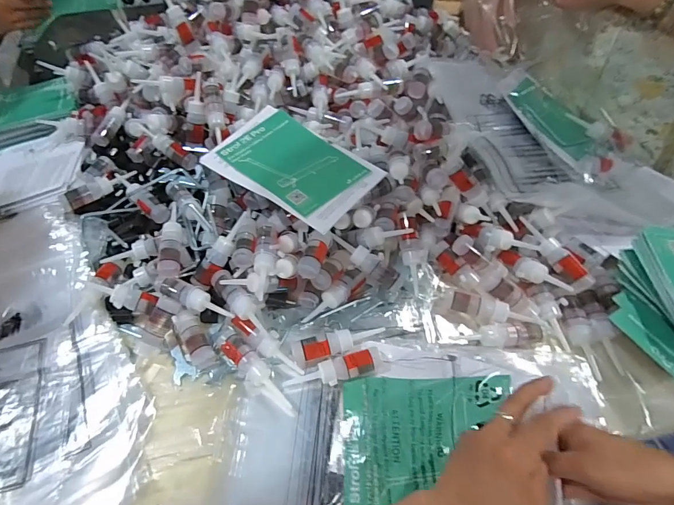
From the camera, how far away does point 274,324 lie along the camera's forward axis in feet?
1.58

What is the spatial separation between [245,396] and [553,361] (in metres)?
0.34

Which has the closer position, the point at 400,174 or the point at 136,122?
the point at 400,174

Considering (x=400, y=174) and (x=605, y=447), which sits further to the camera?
(x=400, y=174)

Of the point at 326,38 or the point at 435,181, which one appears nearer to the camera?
the point at 435,181

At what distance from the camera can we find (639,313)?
0.46m

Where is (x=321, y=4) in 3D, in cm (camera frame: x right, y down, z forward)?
(-2.9, -41.4, 64.8)

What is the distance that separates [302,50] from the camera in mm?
649

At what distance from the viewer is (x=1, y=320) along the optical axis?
451mm

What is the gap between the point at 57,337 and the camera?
43.8cm

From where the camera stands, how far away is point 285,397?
43.2cm

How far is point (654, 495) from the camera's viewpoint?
0.34 metres

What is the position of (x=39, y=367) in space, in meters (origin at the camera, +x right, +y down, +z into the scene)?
(-0.343, 0.132, 0.421)

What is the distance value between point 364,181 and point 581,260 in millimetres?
279

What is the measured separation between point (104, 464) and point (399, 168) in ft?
1.54

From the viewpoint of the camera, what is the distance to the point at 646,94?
61.0cm

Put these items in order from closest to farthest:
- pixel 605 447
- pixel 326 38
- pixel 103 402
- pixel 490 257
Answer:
pixel 605 447 < pixel 103 402 < pixel 490 257 < pixel 326 38

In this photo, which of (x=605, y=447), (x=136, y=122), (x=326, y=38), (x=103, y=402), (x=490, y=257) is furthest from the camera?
(x=326, y=38)

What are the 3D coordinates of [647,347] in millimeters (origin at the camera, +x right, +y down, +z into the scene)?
(315, 97, 441)

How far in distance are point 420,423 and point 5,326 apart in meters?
0.50

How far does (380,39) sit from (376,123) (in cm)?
17.6

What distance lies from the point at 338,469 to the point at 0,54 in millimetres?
962

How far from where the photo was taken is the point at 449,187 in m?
0.54
